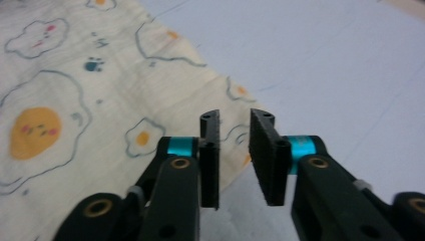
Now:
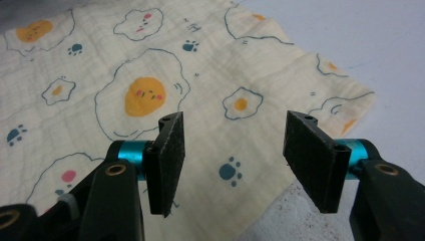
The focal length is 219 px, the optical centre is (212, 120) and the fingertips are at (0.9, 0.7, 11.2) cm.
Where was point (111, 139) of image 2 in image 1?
out of view
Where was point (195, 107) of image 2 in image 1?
[96, 143]
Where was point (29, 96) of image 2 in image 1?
out of view
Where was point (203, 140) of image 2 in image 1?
[101, 181]
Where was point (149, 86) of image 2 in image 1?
[40, 119]
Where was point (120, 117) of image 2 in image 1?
[2, 161]
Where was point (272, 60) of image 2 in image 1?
[180, 86]
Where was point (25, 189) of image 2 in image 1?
out of view
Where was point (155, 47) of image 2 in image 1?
[50, 68]
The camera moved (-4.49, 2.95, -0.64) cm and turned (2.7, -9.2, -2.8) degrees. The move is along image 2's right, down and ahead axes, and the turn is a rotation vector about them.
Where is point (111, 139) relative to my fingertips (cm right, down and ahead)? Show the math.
Same point in image 1: out of view, so can't triangulate
Estimated depth ≈ 15.8 cm
Right of the camera = (x − centre x) × depth / focal length = (111 − 212) × 15.8 / 219 = -7.3 cm
Down from the camera = (y − centre y) × depth / focal length = (139 − 120) × 15.8 / 219 = 1.4 cm
Offset = (right, down, depth) − fingertips = (-7.3, 1.4, 15.8) − (0.9, 0.7, 11.2) = (-8.2, 0.7, 4.6) cm
Would the fingertips close on that exact spot? no
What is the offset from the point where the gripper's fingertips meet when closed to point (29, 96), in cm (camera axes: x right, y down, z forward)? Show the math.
Same point in image 1: out of view, so can't triangulate
Estimated depth ≈ 18.8 cm
Right of the camera ≈ -15.9 cm
Down from the camera ≈ -2.0 cm
Offset = (right, down, depth) − fingertips = (-15.9, -2.0, 18.8) − (0.9, 0.7, 11.2) = (-16.8, -2.7, 7.6) cm
Would the fingertips close on that exact spot? no
